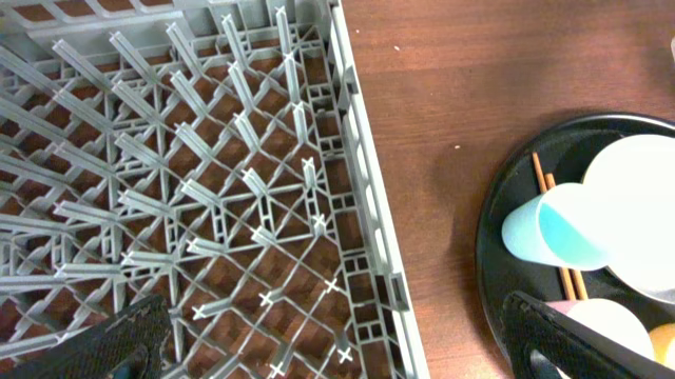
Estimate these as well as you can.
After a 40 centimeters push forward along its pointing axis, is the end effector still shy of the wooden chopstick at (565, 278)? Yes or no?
no
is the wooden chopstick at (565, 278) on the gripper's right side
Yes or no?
yes
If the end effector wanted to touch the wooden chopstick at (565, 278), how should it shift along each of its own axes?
right 24.7 centimeters, down 17.5 centimeters, forward 21.8 centimeters
